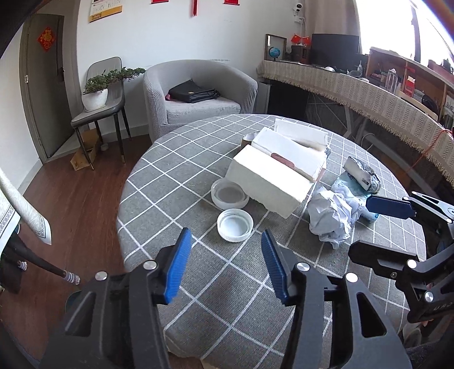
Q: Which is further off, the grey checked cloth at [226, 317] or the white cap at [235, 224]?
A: The white cap.
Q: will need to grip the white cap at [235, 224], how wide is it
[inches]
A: Approximately 1.2 inches.
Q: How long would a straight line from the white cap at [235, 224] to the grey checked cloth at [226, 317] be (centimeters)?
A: Approximately 8.1 centimeters.
